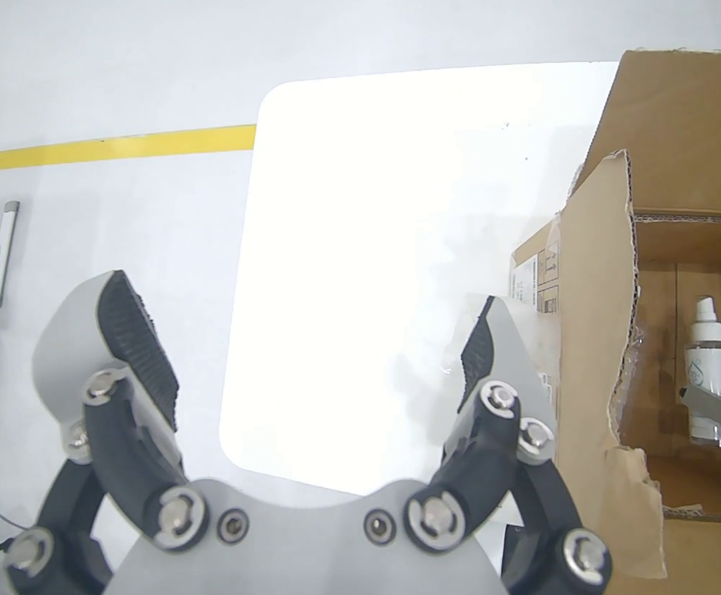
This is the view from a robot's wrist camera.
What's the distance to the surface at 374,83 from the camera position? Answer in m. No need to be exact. The surface at 374,83 sits about 0.51 m away.
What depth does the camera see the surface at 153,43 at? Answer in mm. That's 1319 mm.
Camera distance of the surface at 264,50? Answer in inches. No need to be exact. The depth is 49 in.
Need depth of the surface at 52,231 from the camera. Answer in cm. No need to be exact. Roughly 127 cm.
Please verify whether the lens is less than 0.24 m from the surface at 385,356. no
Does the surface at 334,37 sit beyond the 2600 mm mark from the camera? no
